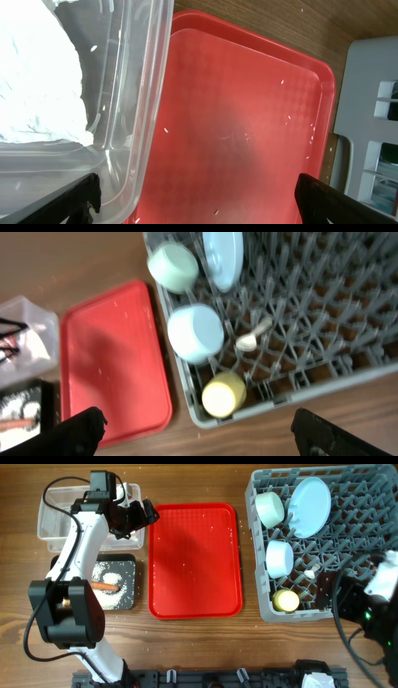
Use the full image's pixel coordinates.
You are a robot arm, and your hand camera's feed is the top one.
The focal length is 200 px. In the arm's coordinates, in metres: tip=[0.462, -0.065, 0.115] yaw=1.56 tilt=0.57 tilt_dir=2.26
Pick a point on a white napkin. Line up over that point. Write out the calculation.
White napkin: pixel (37, 81)
Where the gripper would land: (146, 136)
Offset right in the image ≈ -0.080 m
Offset up in the image ≈ 0.050 m
Image right, in the arm's axes = (cos(yaw), sin(yaw)) = (cos(1.56), sin(1.56)) = (0.011, 1.000)
Image up, in the arm's axes = (-sin(yaw), cos(yaw)) = (-1.000, 0.011)
Move = offset right * image right + offset up * image up = -0.080 * (0.011, 1.000) + 0.050 * (-1.000, 0.011) = (-0.051, -0.079) m
Target = tip + move = (0.462, -0.065) + (-0.051, -0.079) = (0.411, -0.144) m
Distance to move = sqrt((-0.051)^2 + (-0.079)^2) = 0.094 m
Lined up before the move (within 0.02 m)? 0.094 >= 0.02, so no
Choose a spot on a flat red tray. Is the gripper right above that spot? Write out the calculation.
Flat red tray: pixel (249, 124)
Where the gripper would land: (146, 136)
Offset right in the image ≈ 0.133 m
Offset up in the image ≈ 0.002 m
Image right, in the arm's axes = (cos(yaw), sin(yaw)) = (cos(1.56), sin(1.56)) = (0.011, 1.000)
Image up, in the arm's axes = (-sin(yaw), cos(yaw)) = (-1.000, 0.011)
Move = offset right * image right + offset up * image up = 0.133 * (0.011, 1.000) + 0.002 * (-1.000, 0.011) = (-0.001, 0.133) m
Target = tip + move = (0.462, -0.065) + (-0.001, 0.133) = (0.461, 0.068) m
Distance to move = sqrt((-0.001)^2 + 0.133^2) = 0.133 m
Lined up (within 0.02 m)? 0.133 >= 0.02, so no
